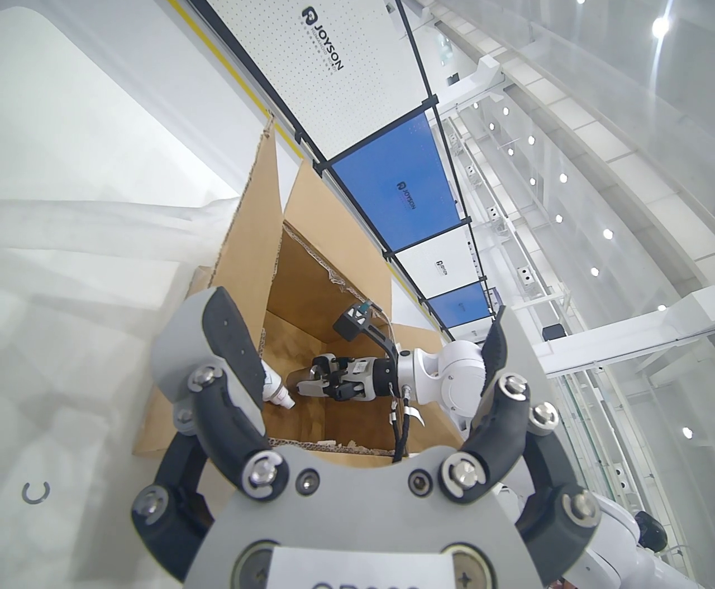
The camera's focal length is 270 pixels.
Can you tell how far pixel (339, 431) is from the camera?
around 18.2 inches
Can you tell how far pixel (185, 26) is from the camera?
around 56.2 inches
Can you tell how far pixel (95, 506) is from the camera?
around 8.0 inches
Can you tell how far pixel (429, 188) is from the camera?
around 106.5 inches
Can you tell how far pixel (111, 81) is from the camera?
around 13.0 inches
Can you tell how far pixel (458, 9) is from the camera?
around 228.2 inches
